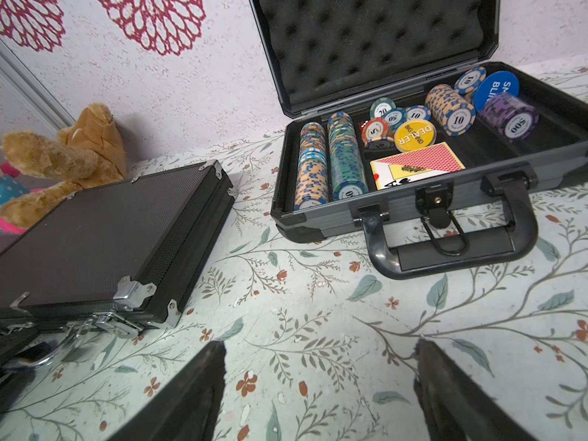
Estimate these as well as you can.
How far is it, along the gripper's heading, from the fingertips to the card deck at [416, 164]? roughly 21.3 centimeters
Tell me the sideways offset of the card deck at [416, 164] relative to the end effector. right: 10.6 centimeters
